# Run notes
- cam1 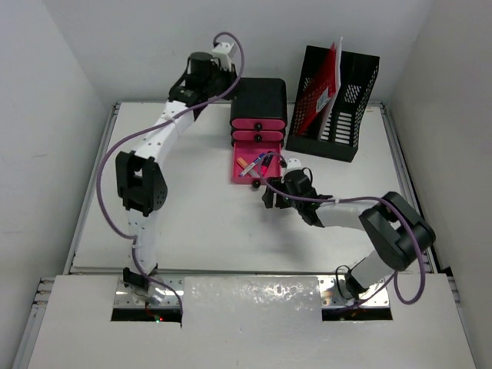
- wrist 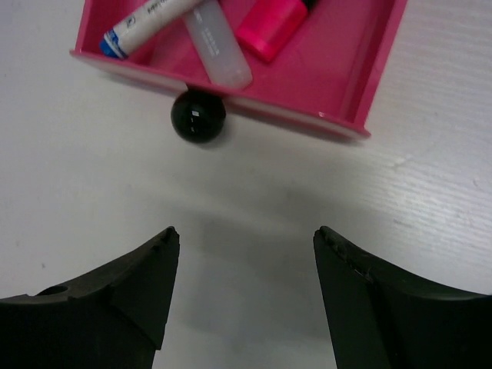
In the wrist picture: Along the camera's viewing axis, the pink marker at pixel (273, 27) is 16 centimetres out.
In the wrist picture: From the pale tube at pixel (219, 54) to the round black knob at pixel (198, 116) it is 4 centimetres.
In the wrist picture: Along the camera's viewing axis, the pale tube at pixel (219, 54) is 17 centimetres out.
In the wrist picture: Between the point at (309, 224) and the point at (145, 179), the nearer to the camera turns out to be the point at (309, 224).
